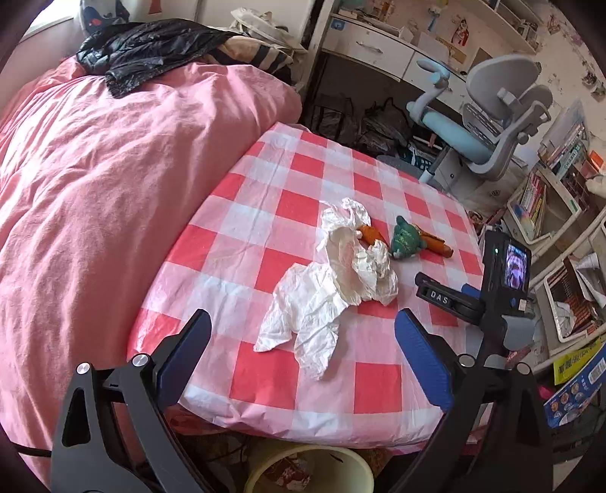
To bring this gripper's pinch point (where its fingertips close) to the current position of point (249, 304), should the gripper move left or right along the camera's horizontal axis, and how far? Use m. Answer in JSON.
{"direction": "left", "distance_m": 0.050}

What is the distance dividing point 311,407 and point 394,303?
0.515 ft

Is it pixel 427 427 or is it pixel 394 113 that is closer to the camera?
pixel 427 427

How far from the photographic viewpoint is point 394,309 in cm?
25.7

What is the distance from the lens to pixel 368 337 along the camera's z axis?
0.227 m

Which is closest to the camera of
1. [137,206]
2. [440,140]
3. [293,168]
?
[137,206]

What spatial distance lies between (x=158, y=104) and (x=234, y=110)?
0.153 m

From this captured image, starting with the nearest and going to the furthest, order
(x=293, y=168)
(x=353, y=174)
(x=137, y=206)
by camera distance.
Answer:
(x=137, y=206) < (x=293, y=168) < (x=353, y=174)

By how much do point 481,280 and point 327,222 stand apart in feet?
1.047

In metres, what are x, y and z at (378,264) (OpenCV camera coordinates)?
(0.090, 0.020, 0.263)

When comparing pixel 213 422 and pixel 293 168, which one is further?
pixel 293 168

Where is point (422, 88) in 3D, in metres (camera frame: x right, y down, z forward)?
(0.593, -0.778, 0.839)

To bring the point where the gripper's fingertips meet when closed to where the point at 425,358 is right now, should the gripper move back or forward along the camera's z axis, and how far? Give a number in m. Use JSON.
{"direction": "back", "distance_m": 0.051}

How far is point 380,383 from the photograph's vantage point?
0.195 m

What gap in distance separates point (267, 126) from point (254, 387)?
45.5cm

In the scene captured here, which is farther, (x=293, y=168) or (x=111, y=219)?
(x=293, y=168)

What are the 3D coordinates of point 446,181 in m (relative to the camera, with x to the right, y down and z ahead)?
(0.785, -0.352, 1.058)

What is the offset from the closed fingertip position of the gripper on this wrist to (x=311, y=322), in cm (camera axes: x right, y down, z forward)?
(0.9, 3.7, 8.5)

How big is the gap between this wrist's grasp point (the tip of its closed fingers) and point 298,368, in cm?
9.3

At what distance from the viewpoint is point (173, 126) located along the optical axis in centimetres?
26.7

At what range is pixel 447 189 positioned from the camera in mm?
1039

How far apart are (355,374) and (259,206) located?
0.745 ft

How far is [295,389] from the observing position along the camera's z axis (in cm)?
17.5

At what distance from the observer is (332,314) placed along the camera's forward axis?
0.221 m

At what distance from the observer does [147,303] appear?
18.0 cm

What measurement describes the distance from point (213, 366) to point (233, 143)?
32.1 centimetres

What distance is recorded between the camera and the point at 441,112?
942mm
